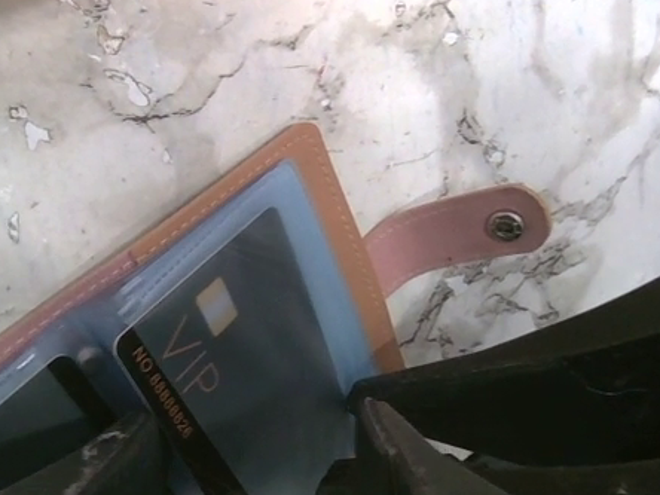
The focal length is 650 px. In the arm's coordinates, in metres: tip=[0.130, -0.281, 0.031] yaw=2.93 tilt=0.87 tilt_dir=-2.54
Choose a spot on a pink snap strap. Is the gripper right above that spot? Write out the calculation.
Pink snap strap: at (463, 231)
Where the gripper would land: (235, 399)
Offset right in the image ~ 0.072 m
Offset up in the image ~ 0.037 m
Image right, in the arm's axes = (cos(yaw), sin(yaw)) = (cos(2.93), sin(2.93)) = (-0.978, 0.210)
Image up, in the arm's axes = (-sin(yaw), cos(yaw)) = (-0.210, -0.978)
Move = offset right * image right + offset up * image up = 0.072 * (-0.978, 0.210) + 0.037 * (-0.210, -0.978) = (-0.078, -0.021) m
Goal = tip + move = (0.130, -0.281) + (-0.078, -0.021) = (0.052, -0.302) m
Length of the move = sqrt((-0.078)**2 + (-0.021)**2) = 0.081 m
Lined up (within 0.02 m)? 0.081 >= 0.02, so no
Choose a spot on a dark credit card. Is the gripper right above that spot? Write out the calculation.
Dark credit card: at (254, 348)
Where the gripper would land: (235, 399)
Offset right in the image ~ 0.007 m
Offset up in the image ~ 0.012 m
Image right, in the arm's axes = (cos(yaw), sin(yaw)) = (cos(2.93), sin(2.93)) = (-0.978, 0.210)
Image up, in the arm's axes = (-sin(yaw), cos(yaw)) = (-0.210, -0.978)
Move = offset right * image right + offset up * image up = 0.007 * (-0.978, 0.210) + 0.012 * (-0.210, -0.978) = (-0.009, -0.010) m
Goal = tip + move = (0.130, -0.281) + (-0.009, -0.010) = (0.121, -0.291) m
Length of the move = sqrt((-0.009)**2 + (-0.010)**2) = 0.013 m
Lined up (within 0.02 m)? 0.013 < 0.02, so yes
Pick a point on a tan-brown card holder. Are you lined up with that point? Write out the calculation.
Tan-brown card holder: at (314, 170)
Where the gripper would land: (235, 399)
Offset right in the image ~ 0.029 m
Offset up in the image ~ 0.054 m
Image right, in the arm's axes = (cos(yaw), sin(yaw)) = (cos(2.93), sin(2.93)) = (-0.978, 0.210)
Image up, in the arm's axes = (-sin(yaw), cos(yaw)) = (-0.210, -0.978)
Move = offset right * image right + offset up * image up = 0.029 * (-0.978, 0.210) + 0.054 * (-0.210, -0.978) = (-0.040, -0.047) m
Goal = tip + move = (0.130, -0.281) + (-0.040, -0.047) = (0.090, -0.328) m
Length of the move = sqrt((-0.040)**2 + (-0.047)**2) = 0.062 m
Lined up (within 0.02 m)? 0.062 >= 0.02, so no
